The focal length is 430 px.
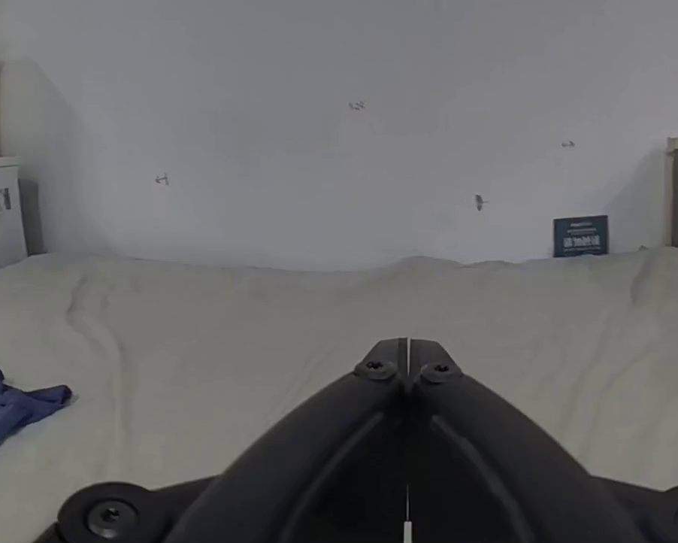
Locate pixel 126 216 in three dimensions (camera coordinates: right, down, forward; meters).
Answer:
(-0.729, -0.147, 1.362)

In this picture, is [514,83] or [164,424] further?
[514,83]

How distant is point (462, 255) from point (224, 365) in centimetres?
76.4

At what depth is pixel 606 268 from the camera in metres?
0.938

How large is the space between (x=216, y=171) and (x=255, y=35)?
427mm

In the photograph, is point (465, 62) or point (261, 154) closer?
point (465, 62)

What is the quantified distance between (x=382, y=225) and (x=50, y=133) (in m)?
1.284

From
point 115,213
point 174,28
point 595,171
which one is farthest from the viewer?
point 115,213

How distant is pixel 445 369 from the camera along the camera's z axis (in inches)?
4.01

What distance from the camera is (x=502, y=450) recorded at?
2.81 inches

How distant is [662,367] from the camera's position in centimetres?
49.8

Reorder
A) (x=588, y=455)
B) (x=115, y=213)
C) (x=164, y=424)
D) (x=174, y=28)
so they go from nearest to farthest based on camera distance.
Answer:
(x=588, y=455) < (x=164, y=424) < (x=174, y=28) < (x=115, y=213)

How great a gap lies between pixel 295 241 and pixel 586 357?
87.5cm

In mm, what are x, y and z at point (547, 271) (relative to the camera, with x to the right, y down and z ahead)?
(522, 20, 1004)

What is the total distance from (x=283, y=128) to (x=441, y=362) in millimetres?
1173

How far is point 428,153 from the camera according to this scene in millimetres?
1128

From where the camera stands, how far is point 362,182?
1.183 m

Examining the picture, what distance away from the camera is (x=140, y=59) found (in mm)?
1205

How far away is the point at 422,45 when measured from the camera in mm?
1046

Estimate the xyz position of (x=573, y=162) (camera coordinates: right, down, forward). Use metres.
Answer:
(0.666, -0.288, 1.062)

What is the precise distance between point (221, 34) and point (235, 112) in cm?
25.2

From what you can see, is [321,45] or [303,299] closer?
[303,299]

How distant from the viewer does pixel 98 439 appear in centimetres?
48.2
